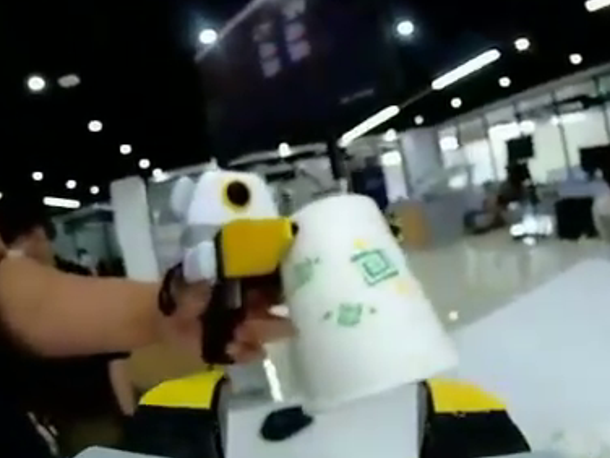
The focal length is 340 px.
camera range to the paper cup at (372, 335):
0.108 metres
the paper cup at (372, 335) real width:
0.048 metres
